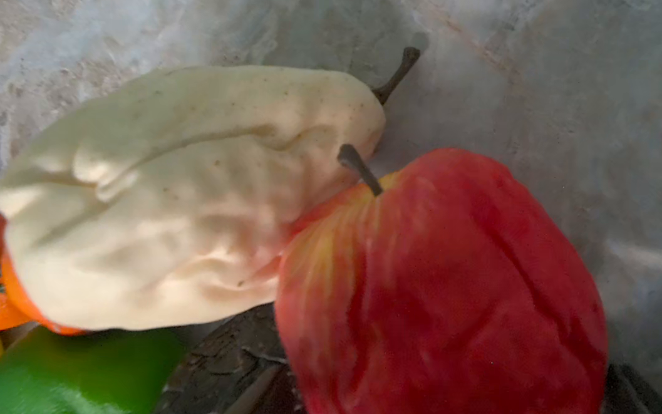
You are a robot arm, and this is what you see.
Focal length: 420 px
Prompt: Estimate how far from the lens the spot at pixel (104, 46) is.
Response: approximately 0.189 m

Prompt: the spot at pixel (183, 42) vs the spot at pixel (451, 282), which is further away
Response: the spot at pixel (183, 42)

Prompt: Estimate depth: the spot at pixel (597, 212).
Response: approximately 0.109 m

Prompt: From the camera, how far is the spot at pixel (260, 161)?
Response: approximately 0.107 m

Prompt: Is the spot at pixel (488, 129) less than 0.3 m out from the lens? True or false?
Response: true

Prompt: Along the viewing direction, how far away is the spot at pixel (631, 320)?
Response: approximately 0.111 m

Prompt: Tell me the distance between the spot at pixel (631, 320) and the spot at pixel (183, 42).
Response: approximately 0.177 m

